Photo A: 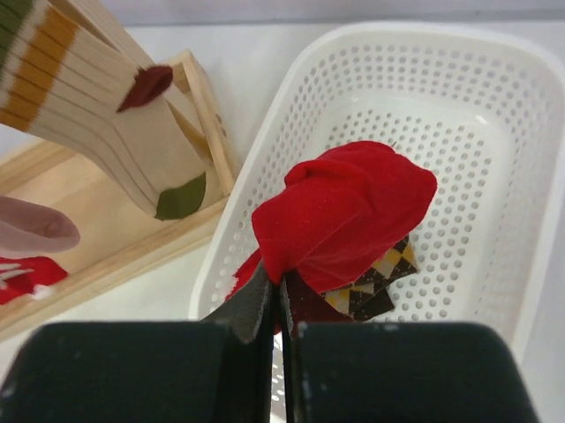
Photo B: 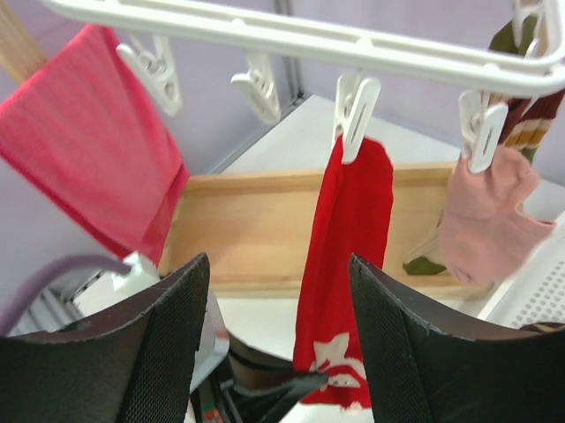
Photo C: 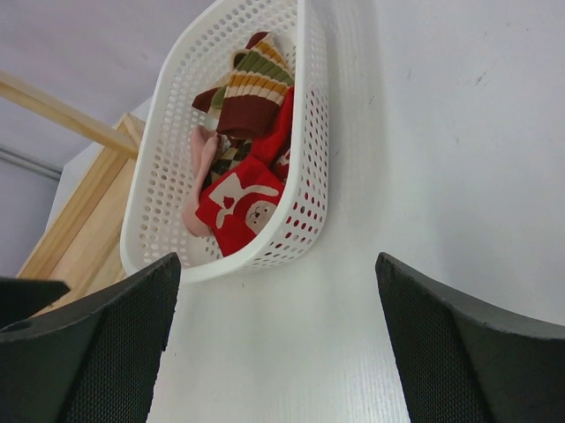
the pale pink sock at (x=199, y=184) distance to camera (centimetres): 38.0
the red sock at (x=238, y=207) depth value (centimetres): 32.9
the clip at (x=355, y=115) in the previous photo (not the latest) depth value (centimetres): 19.8
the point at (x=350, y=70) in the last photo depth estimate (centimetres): 36.9
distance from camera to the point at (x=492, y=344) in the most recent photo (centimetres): 6.7
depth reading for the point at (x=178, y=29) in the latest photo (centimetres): 58.8
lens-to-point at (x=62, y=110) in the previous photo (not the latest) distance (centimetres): 39.1
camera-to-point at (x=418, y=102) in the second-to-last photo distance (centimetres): 70.0
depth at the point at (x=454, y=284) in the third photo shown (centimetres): 23.9
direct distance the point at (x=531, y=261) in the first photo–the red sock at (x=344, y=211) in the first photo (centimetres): 18.5
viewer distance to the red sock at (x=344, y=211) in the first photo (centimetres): 12.4
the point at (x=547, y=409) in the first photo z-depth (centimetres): 27.0
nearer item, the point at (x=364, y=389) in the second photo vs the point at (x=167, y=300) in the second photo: point at (x=167, y=300) in the second photo
